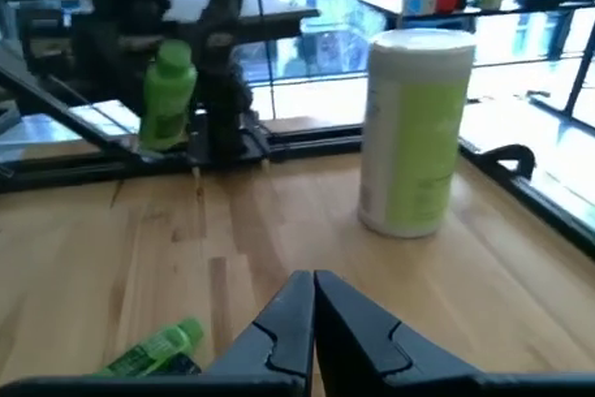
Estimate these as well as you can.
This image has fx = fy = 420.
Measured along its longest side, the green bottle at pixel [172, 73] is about 9.8 centimeters.
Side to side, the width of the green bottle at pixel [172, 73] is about 3.6 centimeters.
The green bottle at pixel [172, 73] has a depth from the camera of 33.4 centimeters.
